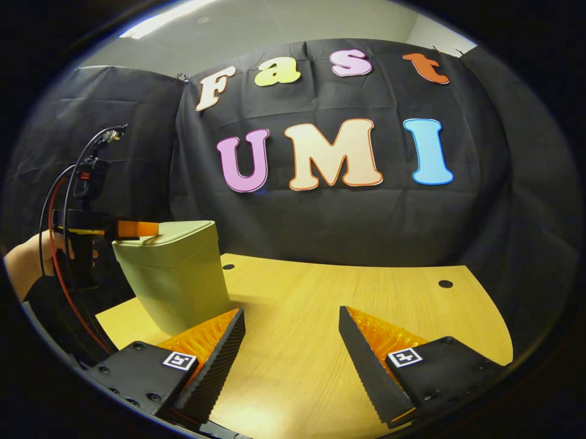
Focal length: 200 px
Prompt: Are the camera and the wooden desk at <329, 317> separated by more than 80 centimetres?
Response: nope

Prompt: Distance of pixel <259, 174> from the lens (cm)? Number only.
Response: 85.6

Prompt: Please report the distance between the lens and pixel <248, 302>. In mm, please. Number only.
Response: 556

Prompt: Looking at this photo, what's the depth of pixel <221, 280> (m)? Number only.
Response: 0.456

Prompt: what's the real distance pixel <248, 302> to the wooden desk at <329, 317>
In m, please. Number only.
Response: 0.252

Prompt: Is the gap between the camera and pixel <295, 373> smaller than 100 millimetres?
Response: nope

